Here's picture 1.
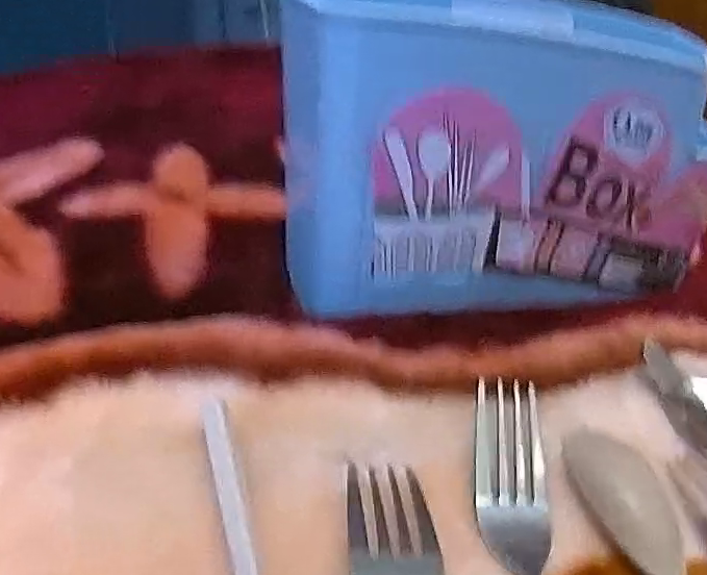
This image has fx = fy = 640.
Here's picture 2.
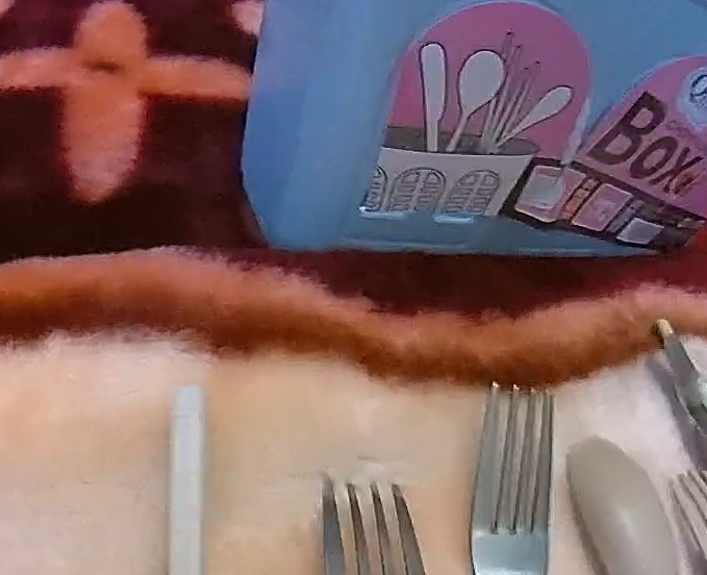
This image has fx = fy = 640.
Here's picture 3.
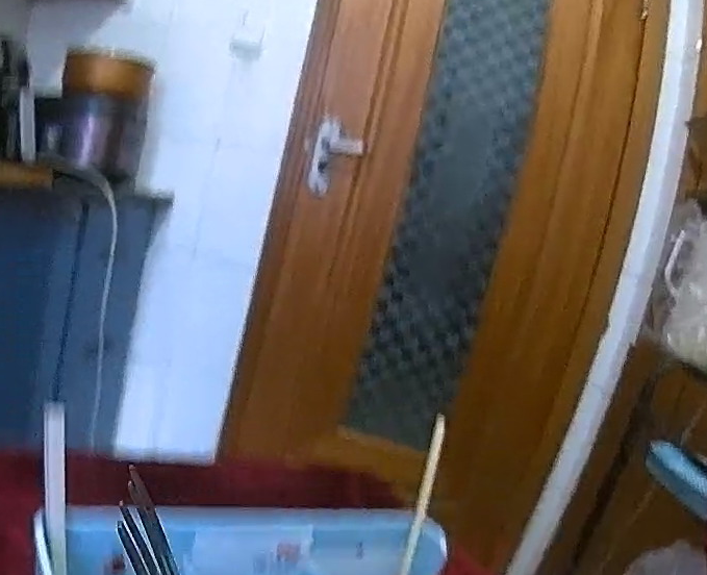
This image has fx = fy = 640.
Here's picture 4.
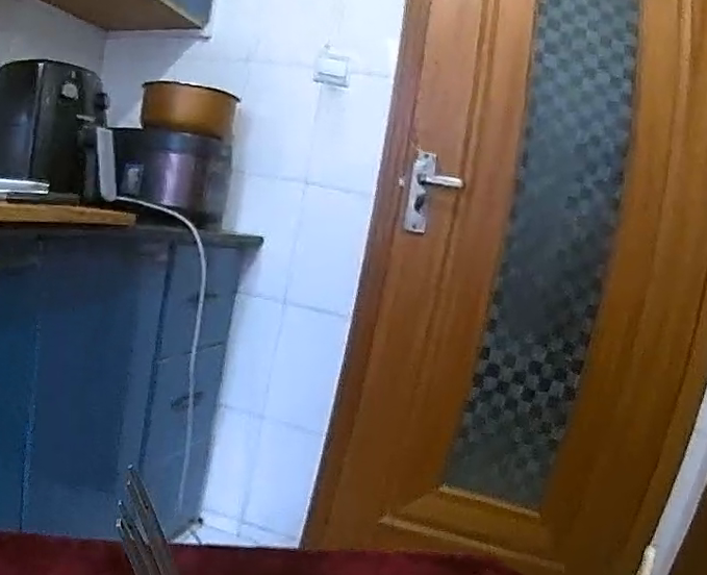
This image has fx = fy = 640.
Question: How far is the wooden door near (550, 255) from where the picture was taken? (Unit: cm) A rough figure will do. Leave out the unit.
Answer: 141

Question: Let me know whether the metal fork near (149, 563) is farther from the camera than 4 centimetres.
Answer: yes

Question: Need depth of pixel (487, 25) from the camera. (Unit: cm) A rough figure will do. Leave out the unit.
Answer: 138

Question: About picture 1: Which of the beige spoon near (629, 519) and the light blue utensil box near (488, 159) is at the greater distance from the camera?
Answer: light blue utensil box

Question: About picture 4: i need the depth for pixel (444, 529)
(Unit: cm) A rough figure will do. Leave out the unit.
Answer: 145

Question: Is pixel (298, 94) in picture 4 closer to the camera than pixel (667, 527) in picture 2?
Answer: no

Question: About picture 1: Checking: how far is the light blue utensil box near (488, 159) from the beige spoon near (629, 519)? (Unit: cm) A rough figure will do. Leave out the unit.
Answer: 12

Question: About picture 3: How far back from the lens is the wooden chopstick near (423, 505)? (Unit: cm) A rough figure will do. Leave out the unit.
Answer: 31

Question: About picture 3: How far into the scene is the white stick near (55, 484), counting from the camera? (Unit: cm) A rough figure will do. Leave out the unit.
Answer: 21

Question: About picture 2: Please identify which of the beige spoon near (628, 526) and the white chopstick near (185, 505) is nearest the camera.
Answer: white chopstick

